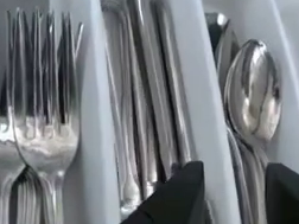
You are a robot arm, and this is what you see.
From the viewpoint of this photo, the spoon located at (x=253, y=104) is 21 centimetres away.
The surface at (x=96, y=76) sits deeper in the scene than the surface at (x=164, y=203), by 10 centimetres.
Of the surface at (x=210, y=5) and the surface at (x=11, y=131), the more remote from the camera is the surface at (x=210, y=5).
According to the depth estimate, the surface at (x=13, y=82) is 18 centimetres from the camera.
